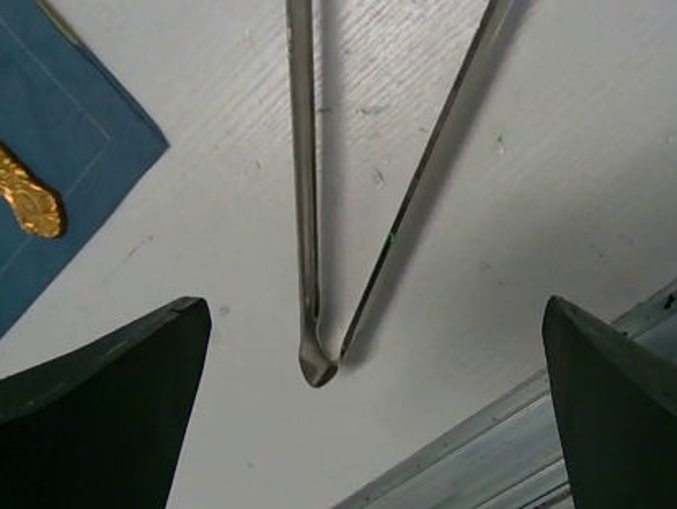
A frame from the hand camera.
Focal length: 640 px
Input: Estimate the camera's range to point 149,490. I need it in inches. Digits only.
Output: 4.8
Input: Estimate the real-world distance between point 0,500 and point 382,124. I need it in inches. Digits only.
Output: 8.0
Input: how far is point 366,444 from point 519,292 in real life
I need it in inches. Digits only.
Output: 4.1
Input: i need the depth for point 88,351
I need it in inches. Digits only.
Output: 4.5
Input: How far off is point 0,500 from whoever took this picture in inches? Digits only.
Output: 3.1
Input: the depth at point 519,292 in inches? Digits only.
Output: 10.1
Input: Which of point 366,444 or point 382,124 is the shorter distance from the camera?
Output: point 382,124
